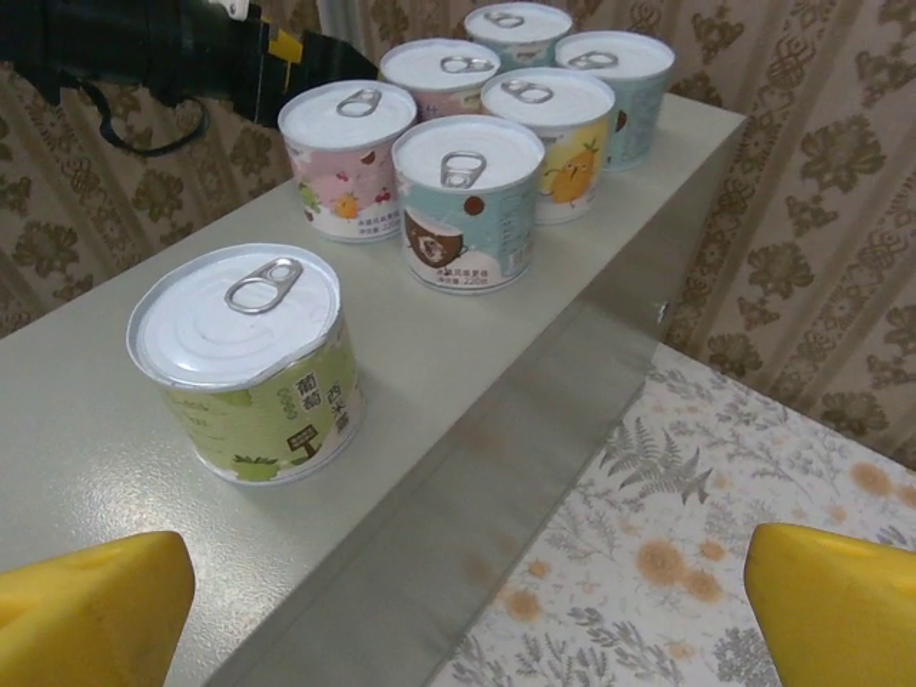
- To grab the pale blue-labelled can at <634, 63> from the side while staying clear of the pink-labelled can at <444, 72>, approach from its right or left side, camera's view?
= right
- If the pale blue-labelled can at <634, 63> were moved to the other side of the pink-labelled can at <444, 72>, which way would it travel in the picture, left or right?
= left
